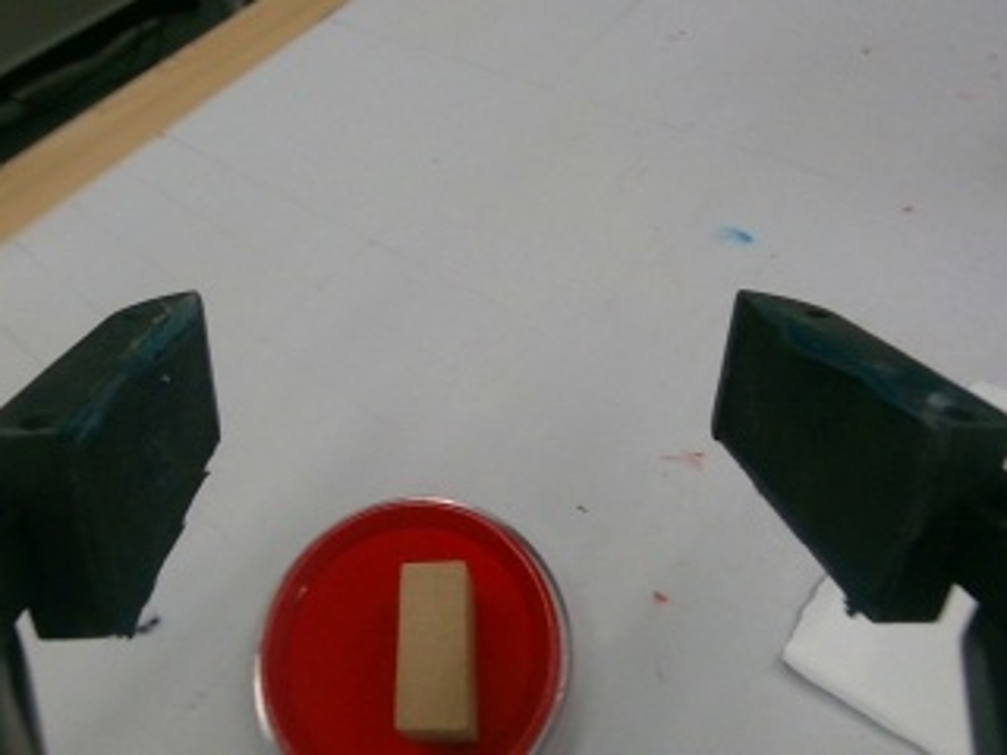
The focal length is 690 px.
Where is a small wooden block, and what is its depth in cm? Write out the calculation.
Location: (438, 674)
Endpoints: (398, 651), (473, 651)
Apparent span = 473 - 398 = 75 px
Real span: about 1.6 cm
Depth = focal length * real span / apparent span = 690 * 1.6 / 75 = 14.7 cm
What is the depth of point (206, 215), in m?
0.303
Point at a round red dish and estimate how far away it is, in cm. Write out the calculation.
Location: (331, 627)
Endpoints: (265, 627), (564, 627)
Apparent span = 564 - 265 = 299 px
Real span: about 7.6 cm
Depth = focal length * real span / apparent span = 690 * 7.6 / 299 = 17.5 cm
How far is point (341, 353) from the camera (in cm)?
24.5
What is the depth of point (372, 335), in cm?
24.8
